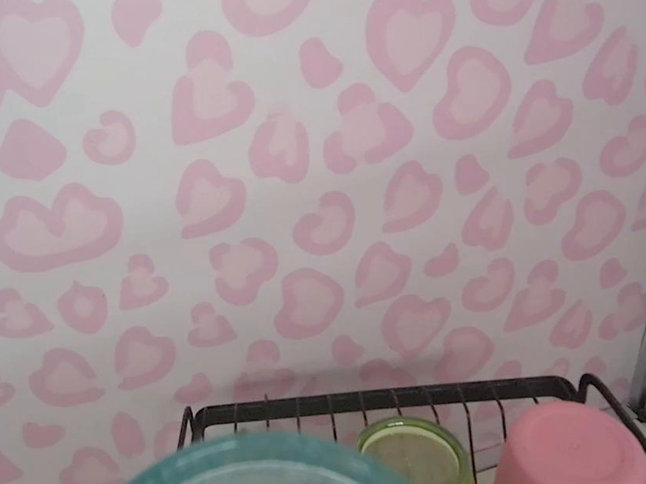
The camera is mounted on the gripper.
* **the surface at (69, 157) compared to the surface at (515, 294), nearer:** the surface at (69, 157)
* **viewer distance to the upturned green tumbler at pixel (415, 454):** 293 mm
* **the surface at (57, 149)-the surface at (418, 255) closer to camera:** the surface at (57, 149)
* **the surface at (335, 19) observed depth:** 399 mm
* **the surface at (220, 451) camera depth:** 75 mm
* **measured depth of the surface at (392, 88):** 436 mm
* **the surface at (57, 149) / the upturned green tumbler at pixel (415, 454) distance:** 310 mm
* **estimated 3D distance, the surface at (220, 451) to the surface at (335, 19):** 374 mm
